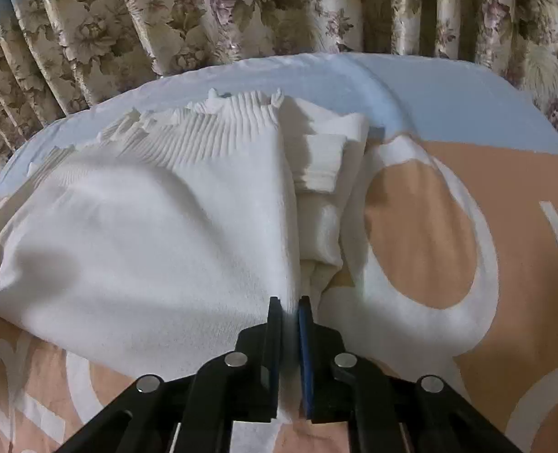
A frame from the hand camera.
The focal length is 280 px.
Q: depth from camera for the point at (x=430, y=128)
No need to be exact. Write numbers in words.
A: Eight inches.
Q: Need depth of the point at (x=295, y=425) from the camera. No need to be exact. Write numbers in words.
A: Four inches.
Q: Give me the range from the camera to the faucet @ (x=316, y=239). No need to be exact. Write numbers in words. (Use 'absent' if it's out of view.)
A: absent
Q: Find the bed cover and give the pixel. (Use 'absent' if it's out of view.)
A: (x=468, y=242)
